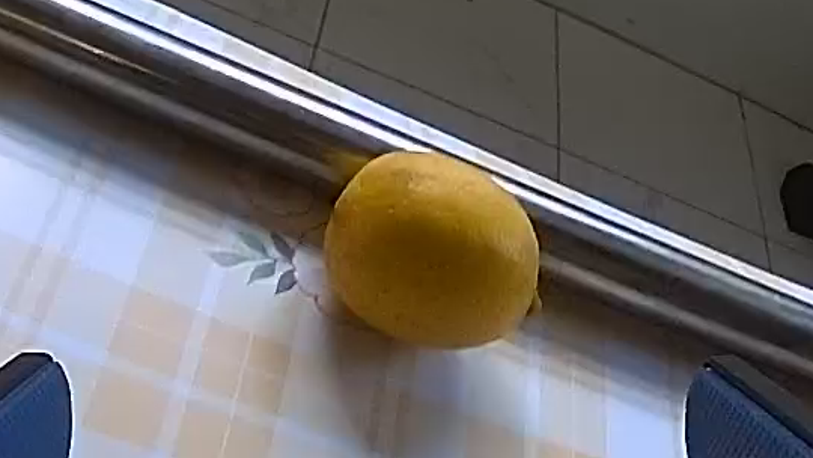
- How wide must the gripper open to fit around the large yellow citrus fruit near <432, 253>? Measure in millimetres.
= 62
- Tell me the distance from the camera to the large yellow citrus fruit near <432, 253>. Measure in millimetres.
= 304
